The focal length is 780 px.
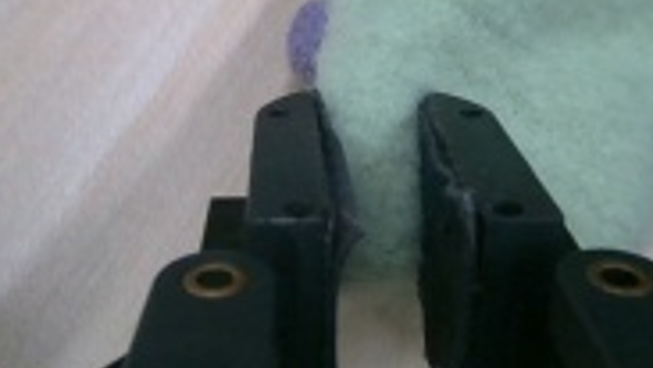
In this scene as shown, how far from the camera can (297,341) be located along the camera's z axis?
0.07 metres

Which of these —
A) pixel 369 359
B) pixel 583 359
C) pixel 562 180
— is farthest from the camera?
pixel 369 359

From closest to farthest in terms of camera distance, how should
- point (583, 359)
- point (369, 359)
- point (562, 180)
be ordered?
point (583, 359)
point (562, 180)
point (369, 359)

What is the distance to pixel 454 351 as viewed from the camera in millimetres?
80

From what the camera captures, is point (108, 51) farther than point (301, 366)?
Yes

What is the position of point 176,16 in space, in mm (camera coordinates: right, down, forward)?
(-27, -30, 137)

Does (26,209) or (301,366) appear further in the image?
(26,209)

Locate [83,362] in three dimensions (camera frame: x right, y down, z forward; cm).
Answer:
(-3.6, 2.6, 11.7)

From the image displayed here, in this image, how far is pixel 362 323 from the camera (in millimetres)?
121

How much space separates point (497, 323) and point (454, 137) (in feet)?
0.07

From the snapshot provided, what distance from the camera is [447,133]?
8.8 centimetres

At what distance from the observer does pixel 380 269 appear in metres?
0.10

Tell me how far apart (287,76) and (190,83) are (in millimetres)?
17

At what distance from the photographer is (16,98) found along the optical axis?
12.8cm

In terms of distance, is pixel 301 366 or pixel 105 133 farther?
pixel 105 133

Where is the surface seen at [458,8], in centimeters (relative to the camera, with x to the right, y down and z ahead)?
(1.8, -2.3, 10.2)

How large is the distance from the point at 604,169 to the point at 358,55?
0.04 meters

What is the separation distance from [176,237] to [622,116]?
2.74 inches

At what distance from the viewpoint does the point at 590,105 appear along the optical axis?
0.347ft

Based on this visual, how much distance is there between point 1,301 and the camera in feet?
0.39

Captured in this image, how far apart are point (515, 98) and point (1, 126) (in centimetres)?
8.2

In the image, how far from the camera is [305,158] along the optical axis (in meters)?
0.08
